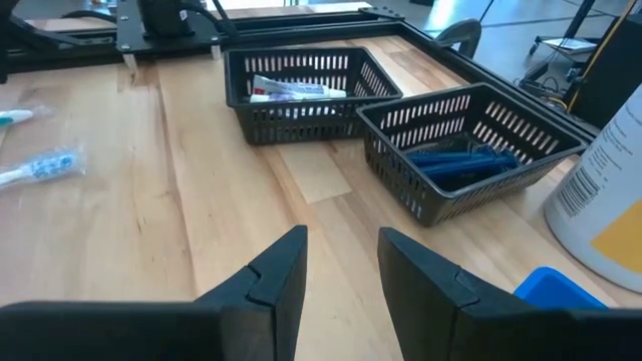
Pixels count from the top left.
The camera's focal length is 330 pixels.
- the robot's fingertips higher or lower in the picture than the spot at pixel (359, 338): higher
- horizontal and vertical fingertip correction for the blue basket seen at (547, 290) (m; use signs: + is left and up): -0.106, -0.054
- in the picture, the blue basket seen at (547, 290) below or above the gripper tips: below
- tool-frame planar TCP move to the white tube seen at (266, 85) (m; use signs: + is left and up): +0.065, +0.031
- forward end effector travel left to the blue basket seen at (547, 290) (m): 0.039
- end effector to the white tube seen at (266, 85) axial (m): 0.257
